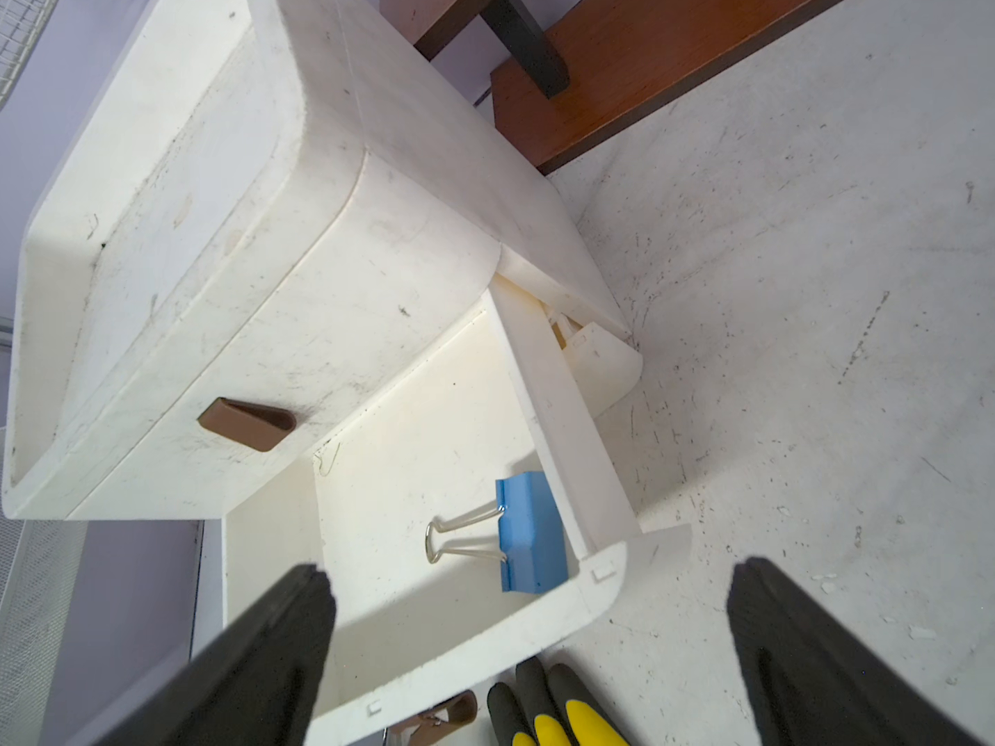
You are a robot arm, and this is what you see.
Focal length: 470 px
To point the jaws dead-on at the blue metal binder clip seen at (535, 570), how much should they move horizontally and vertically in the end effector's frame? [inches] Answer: 0.2 inches right, 4.4 inches down.
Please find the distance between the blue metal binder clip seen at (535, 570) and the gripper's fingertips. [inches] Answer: Approximately 5.5 inches.
